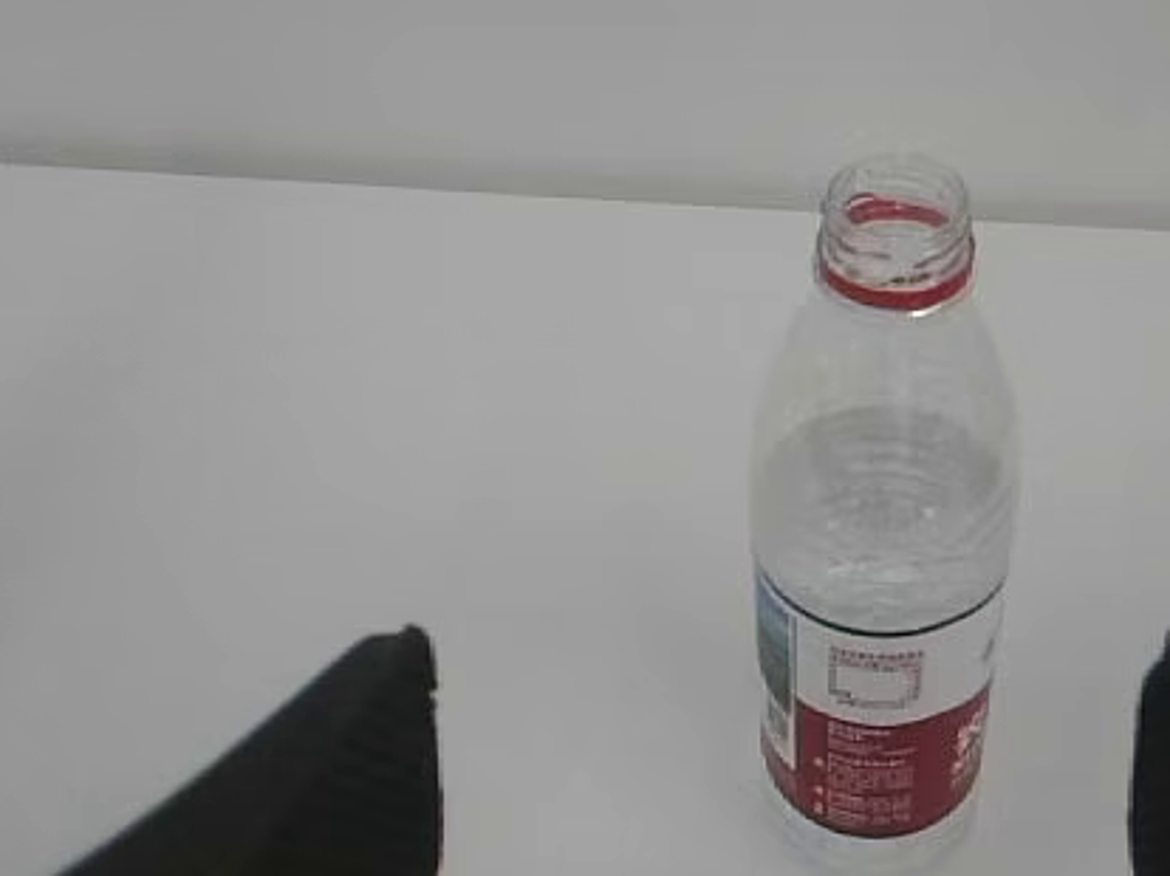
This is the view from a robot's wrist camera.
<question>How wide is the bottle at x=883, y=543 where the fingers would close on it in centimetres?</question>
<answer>Approx. 6.0 centimetres</answer>
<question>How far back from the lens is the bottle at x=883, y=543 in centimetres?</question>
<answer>Approx. 30.1 centimetres</answer>
